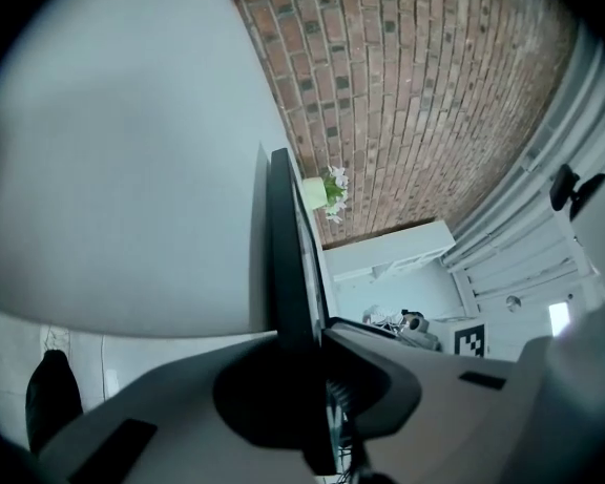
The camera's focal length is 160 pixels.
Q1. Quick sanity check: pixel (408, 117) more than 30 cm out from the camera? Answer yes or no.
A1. yes

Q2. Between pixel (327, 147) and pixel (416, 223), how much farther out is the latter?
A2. 70.0 cm

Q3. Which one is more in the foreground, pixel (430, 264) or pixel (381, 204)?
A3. pixel (381, 204)

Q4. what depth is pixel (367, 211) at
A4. 106.6 cm

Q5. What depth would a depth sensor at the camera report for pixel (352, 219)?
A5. 113.2 cm

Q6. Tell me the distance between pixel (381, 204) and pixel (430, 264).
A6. 189.7 cm

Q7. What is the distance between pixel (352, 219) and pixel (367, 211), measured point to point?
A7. 12.4 cm

